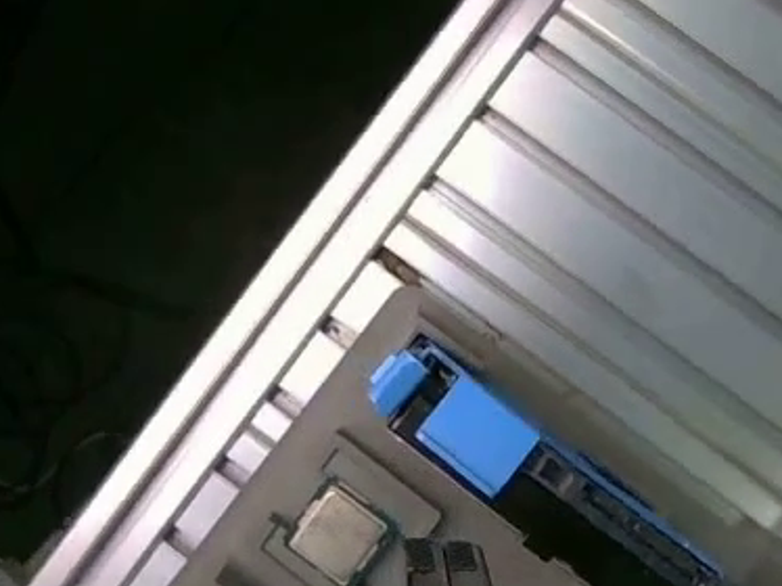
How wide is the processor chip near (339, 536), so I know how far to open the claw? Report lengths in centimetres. approximately 3.5cm
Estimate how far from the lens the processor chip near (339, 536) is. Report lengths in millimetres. approximately 351mm
